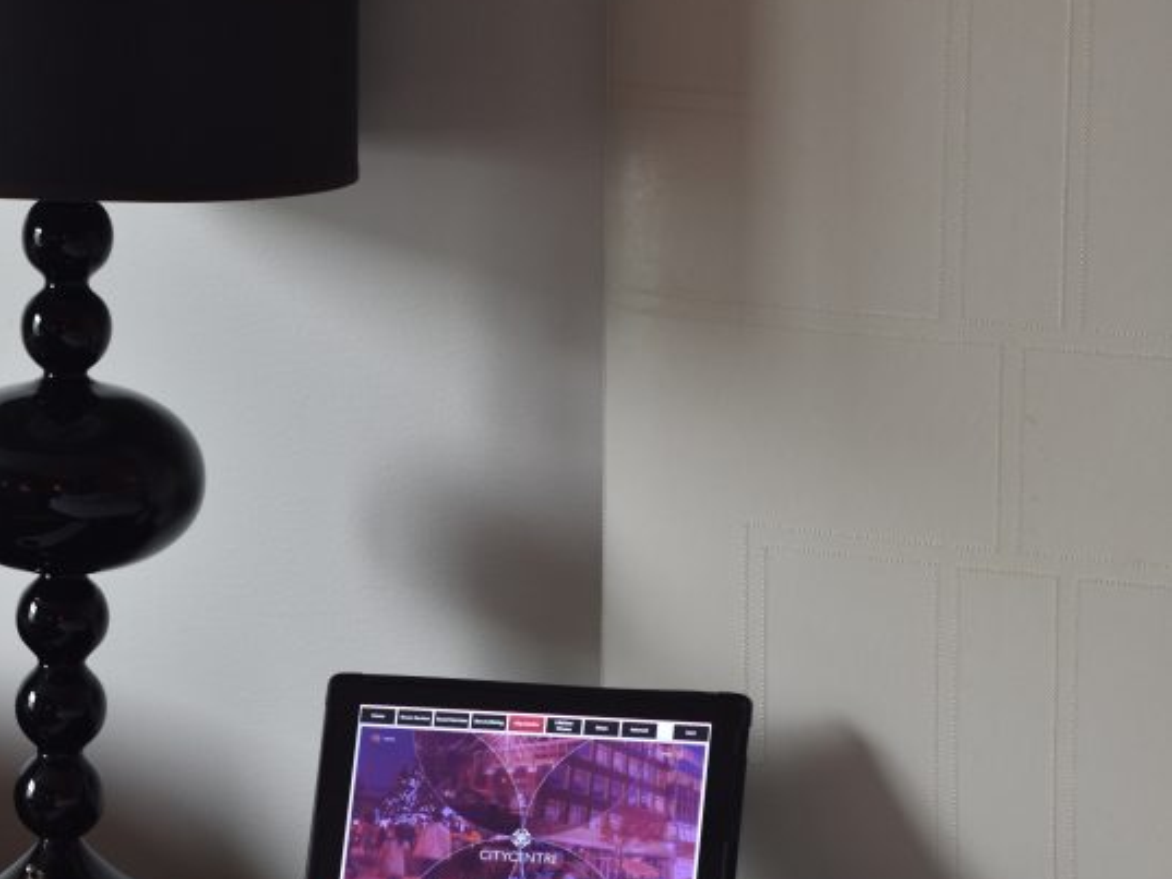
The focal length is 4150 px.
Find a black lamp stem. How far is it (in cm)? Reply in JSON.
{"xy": [64, 524], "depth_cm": 244.9}
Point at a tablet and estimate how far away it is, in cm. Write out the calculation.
Location: (527, 858)
Edges: (308, 858), (732, 858)
Span in the image = 732 - 308 = 424 px
Real span: about 24.5 cm
Depth = focal length * real span / span in the image = 4150 * 24.5 / 424 = 239.8 cm
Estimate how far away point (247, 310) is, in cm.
263.6
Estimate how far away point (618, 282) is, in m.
2.49
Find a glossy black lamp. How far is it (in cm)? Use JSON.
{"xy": [57, 66], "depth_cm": 229.0}
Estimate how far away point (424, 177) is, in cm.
255.7
